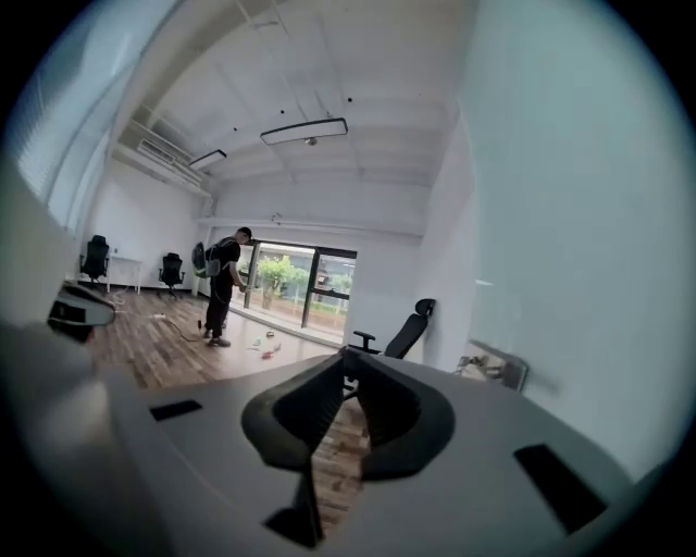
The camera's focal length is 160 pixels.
- Can you tell how far the spot at (400, 233) is from the camera, in m? Return JSON.
- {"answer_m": 2.43}
- In the actual world, the spot at (412, 249) is how far from the spot at (224, 357), in m? Return JSON.
- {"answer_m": 3.12}
- Estimate, in the real 3D scene, the distance from the spot at (400, 233) to the spot at (313, 166). Report lengths in m. Return JSON.
- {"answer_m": 2.27}
- Please compute the straight-line distance between the spot at (331, 238) and the spot at (239, 158). Report lengths in m. Return JSON.
- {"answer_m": 2.85}
- I'm trying to figure out if the spot at (239, 158) or the spot at (224, 357) is closer to the camera. Which? Return JSON.
- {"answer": "spot at (224, 357)"}
- What distance is the spot at (412, 249) from the camera at, in m? Return JSON.
- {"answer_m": 2.61}
- How far does the spot at (313, 166) lie from the point of view of this shot, in m? Return JSON.
- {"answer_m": 3.01}
- The spot at (257, 220) — depth, in m? Return JSON.
- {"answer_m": 3.01}
